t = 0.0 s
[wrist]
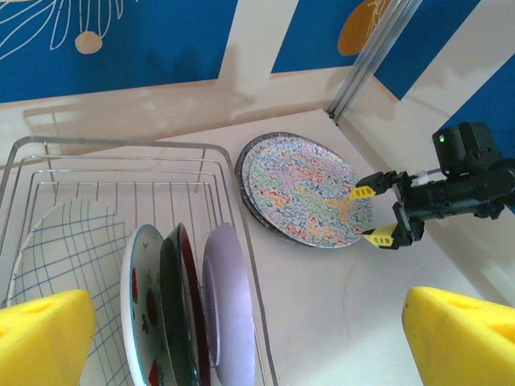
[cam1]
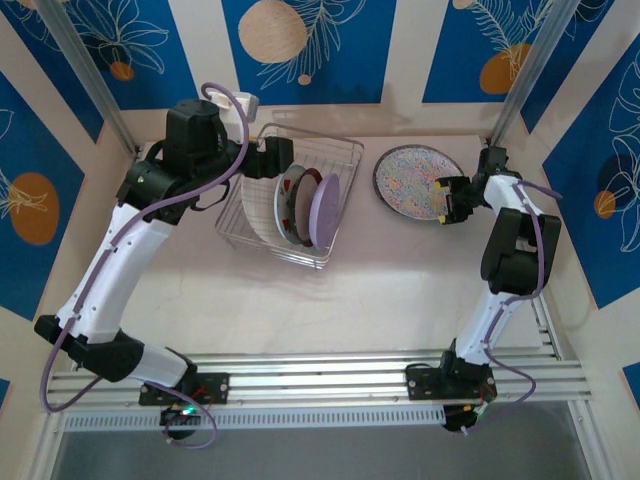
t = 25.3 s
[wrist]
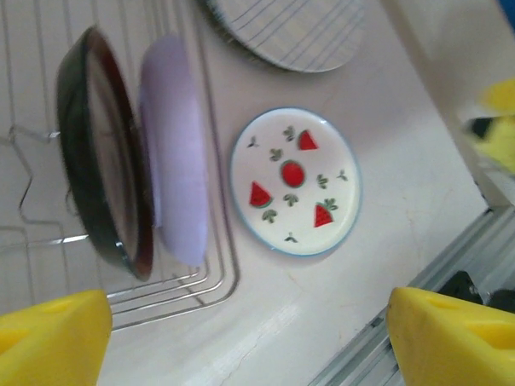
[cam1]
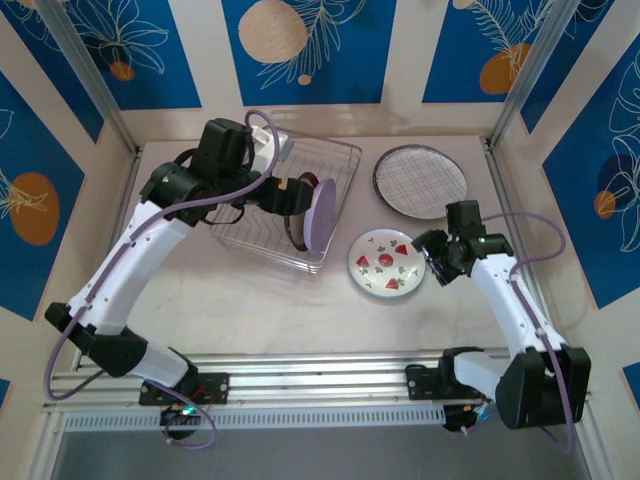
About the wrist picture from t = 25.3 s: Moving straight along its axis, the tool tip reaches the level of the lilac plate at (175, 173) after 12.6 centimetres.
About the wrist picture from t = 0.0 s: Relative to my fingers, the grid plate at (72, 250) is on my left.
